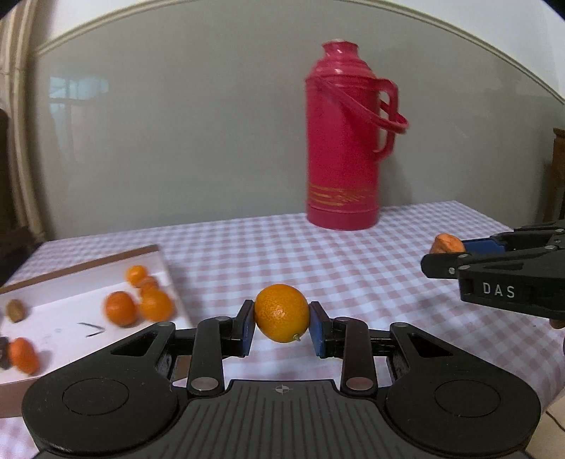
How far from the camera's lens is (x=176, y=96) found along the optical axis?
1.566ft

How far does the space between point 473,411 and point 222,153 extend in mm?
588

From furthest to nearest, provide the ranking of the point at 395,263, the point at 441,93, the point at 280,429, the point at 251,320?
the point at 441,93, the point at 395,263, the point at 251,320, the point at 280,429

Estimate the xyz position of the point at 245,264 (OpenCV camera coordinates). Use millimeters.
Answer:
(-55, 32, 387)

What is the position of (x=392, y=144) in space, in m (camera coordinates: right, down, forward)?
(0.196, -0.176, 0.420)

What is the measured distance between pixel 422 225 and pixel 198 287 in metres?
0.450

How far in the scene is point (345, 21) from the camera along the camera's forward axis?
44.9 centimetres

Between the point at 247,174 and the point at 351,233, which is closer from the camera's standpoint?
the point at 351,233

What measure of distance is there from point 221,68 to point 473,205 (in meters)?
0.836

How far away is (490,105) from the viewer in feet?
1.882

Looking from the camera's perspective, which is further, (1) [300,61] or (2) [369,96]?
(1) [300,61]

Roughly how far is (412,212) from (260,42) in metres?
0.526

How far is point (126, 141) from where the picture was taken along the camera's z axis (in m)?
0.495

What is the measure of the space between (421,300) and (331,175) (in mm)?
276

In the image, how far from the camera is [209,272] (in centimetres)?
37.1

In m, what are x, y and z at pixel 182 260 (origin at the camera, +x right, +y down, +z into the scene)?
(-0.162, 0.027, 0.406)

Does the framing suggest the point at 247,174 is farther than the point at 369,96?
Yes

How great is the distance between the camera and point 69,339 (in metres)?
0.220

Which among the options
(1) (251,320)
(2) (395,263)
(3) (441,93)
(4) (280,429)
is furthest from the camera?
(3) (441,93)

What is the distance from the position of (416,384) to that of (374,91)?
1.580 ft

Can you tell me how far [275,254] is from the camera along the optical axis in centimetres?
41.6

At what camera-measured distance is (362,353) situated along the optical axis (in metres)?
0.077

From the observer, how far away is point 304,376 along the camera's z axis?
0.206 meters
